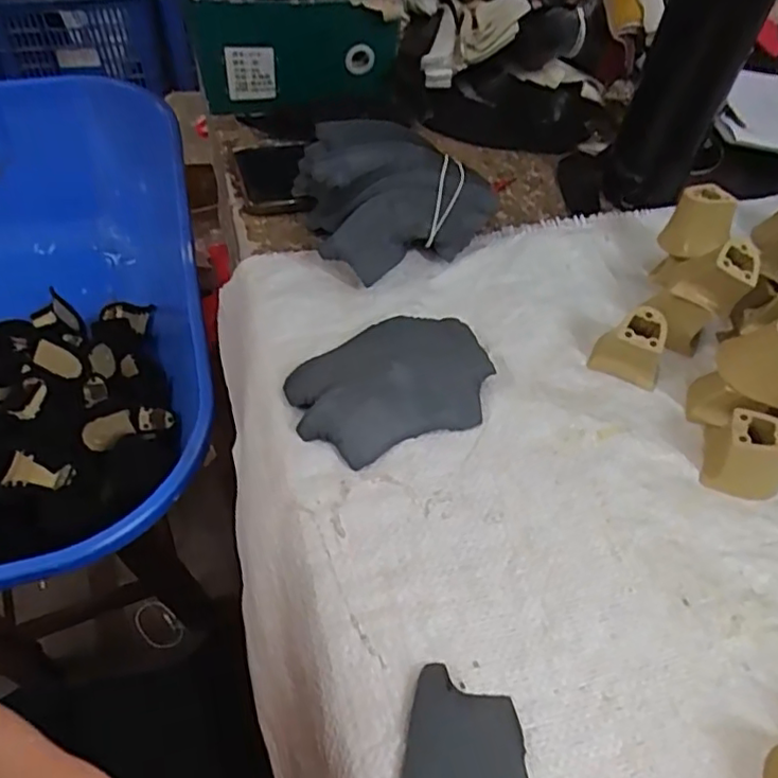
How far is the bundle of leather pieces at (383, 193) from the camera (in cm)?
46.0
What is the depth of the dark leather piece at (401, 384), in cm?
39.1
